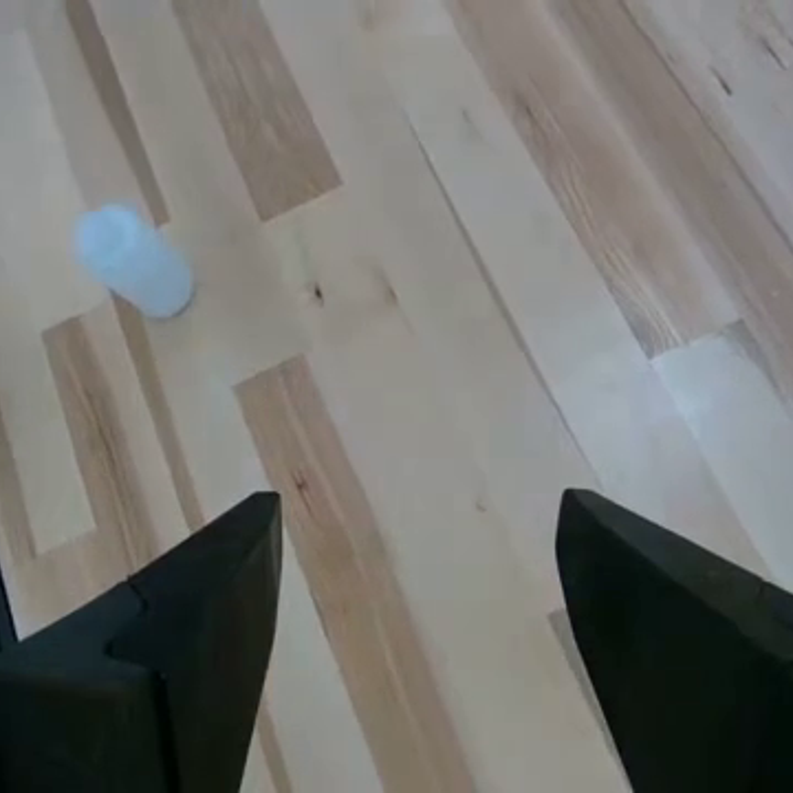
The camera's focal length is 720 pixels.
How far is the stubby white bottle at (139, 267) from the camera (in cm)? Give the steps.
True size ~ 6.4 cm
Opposite edges: (85, 213), (182, 310)
Apparent size = sqrt((182 - 85)**2 + (310 - 213)**2) = 137 px
Distance = focal length * true size / apparent size = 720 * 6.4 / 137 = 33.6 cm
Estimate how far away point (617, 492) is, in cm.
29.9
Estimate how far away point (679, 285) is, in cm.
31.4
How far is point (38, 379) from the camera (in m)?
0.371
